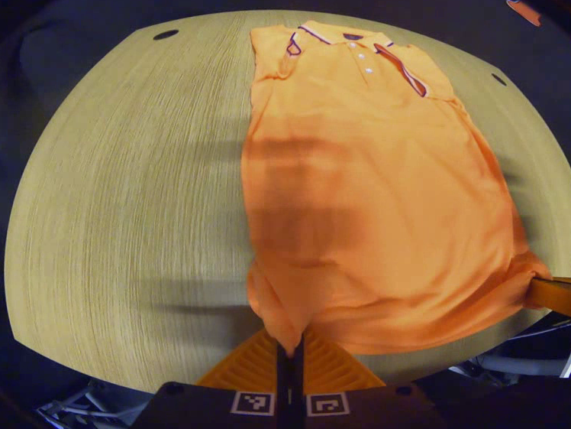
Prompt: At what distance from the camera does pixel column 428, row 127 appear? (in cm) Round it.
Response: Roughly 23cm.

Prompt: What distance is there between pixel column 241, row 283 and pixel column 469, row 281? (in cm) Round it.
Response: Best guess: 20cm.

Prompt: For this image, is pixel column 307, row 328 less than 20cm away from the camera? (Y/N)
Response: Y

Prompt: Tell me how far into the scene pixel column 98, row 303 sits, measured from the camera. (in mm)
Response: 160mm, roughly.

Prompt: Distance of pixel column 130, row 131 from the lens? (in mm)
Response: About 229mm.

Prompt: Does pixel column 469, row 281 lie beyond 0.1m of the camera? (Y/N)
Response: Y

